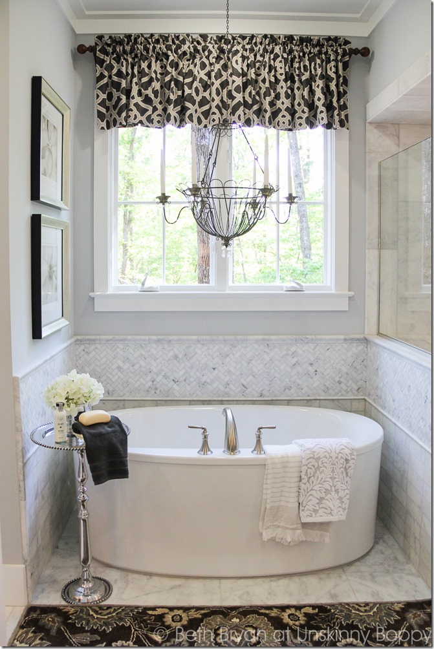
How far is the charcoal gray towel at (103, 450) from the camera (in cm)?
235.5
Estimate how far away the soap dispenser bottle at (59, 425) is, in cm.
238.9
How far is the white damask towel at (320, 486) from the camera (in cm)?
247.5
